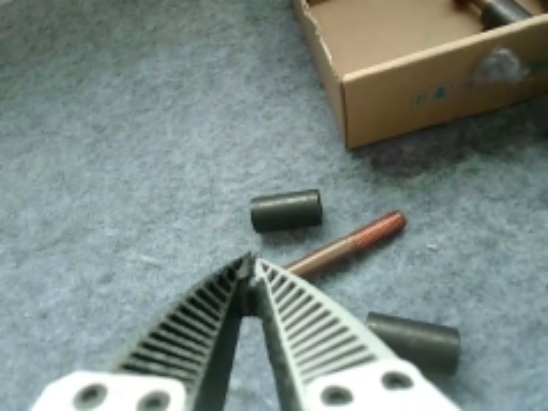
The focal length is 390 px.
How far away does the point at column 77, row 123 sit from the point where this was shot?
27.5 cm
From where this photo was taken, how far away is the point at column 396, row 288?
17.3 cm
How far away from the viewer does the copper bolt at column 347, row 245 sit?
17.8 cm
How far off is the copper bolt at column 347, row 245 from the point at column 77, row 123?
21.3 cm
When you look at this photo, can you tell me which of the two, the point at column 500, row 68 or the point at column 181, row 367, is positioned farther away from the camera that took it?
the point at column 500, row 68
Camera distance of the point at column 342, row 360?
8.1 cm
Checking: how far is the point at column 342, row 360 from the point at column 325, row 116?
17.0 cm
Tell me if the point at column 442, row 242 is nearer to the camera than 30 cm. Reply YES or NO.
YES
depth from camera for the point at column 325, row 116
22.7 cm
